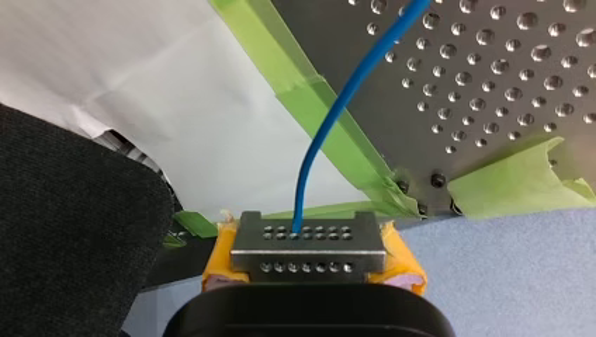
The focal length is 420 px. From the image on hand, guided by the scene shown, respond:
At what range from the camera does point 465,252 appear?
1.167ft

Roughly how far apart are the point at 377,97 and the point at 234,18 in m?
0.10

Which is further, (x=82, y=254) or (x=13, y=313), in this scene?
(x=82, y=254)

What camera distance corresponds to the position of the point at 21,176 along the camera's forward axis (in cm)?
45.8

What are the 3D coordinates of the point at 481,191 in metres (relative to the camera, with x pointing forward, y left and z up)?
(0.294, -0.126, -0.008)

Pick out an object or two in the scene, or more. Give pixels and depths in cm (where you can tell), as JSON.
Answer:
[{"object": "blue cable", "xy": [338, 111]}, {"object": "perforated table", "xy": [492, 69], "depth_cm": 23.2}]

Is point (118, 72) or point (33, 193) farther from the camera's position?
point (33, 193)

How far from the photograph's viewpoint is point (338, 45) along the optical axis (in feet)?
0.83

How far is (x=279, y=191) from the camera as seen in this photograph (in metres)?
0.41

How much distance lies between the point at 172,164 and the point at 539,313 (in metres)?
0.39

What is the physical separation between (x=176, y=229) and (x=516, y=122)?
1.531 feet

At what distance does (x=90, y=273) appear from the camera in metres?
0.45

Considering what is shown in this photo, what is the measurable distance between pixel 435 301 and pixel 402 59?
0.820 ft

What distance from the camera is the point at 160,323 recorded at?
61.1 centimetres

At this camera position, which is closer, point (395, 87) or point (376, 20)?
point (376, 20)

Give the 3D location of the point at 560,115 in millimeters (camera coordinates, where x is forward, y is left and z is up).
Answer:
(239, -146, 36)

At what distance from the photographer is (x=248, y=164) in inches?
15.47

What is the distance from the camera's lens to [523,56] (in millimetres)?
220
